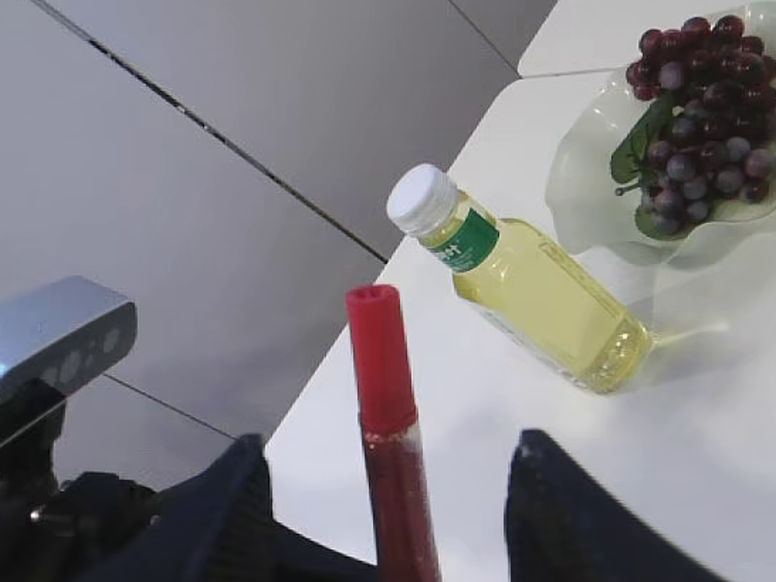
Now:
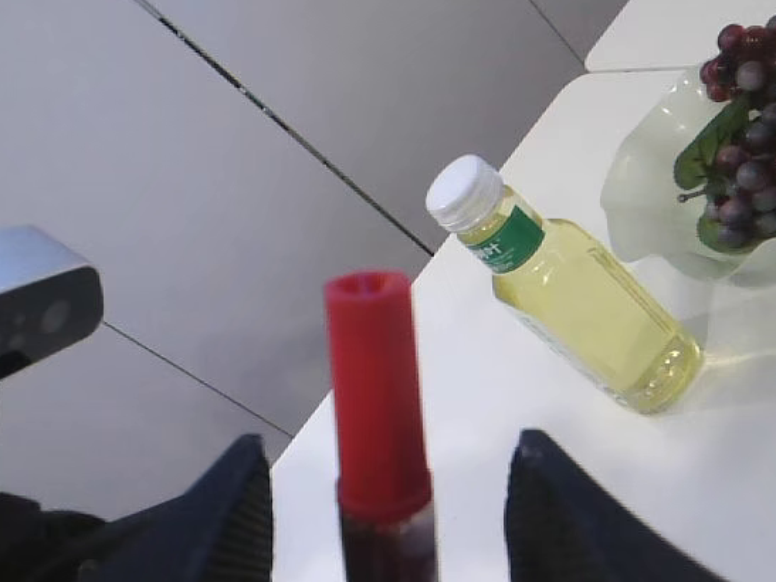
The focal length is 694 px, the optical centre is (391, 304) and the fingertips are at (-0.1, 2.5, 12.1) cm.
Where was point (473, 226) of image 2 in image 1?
[432, 230]
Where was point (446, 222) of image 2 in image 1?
[407, 228]
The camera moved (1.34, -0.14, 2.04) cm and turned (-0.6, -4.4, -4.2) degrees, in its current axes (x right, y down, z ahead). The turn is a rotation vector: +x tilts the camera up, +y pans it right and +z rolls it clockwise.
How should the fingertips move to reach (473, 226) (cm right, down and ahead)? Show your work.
Match in image 1: (432, 230)
Lens distortion: small
Corrected for the turn = (432, 230) rotated by (0.6, 4.4, 4.2) degrees = (492, 227)
Disparity in x = 492 - 473 = 19 px
Pixels from centre = 492 - 391 = 101 px
Depth = (focal length * move right - pixels from centre * move ahead) / disparity = (694 * 1.34 - 101 * 2.04) / 19 = (929.96 - 206.04) / 19 = 723.92 / 19 = 38.1 cm
Right of the camera = (x - centre x) * depth / focal length = (473 - 391) * 38.1 / 694 = 4.5 cm
Down from the camera = (y - centre y) * depth / focal length = (226 - 304) * 38.1 / 694 = -4.3 cm
From the fingertips = (right, down, depth) - fingertips = (4.5, -4.3, 38.1) - (-0.1, 2.5, 12.1) = (4.6, -6.8, 26.0) cm
Is that point where the fingertips would close? no
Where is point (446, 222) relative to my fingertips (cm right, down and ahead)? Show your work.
Match in image 1: (407, 228)
Lens distortion: small
Corrected for the turn = (407, 228) rotated by (0.6, 4.4, 4.2) degrees = (466, 224)
Disparity in x = 466 - 446 = 20 px
Pixels from centre = 466 - 391 = 75 px
Depth = (focal length * move right - pixels from centre * move ahead) / disparity = (694 * 1.34 - 75 * 2.04) / 20 = (929.96 - 153) / 20 = 776.96 / 20 = 38.8 cm
Right of the camera = (x - centre x) * depth / focal length = (446 - 391) * 38.8 / 694 = 3.1 cm
Down from the camera = (y - centre y) * depth / focal length = (222 - 304) * 38.8 / 694 = -4.6 cm
From the fingertips = (right, down, depth) - fingertips = (3.1, -4.6, 38.8) - (-0.1, 2.5, 12.1) = (3.2, -7.1, 26.7) cm
Is that point where the fingertips would close? no
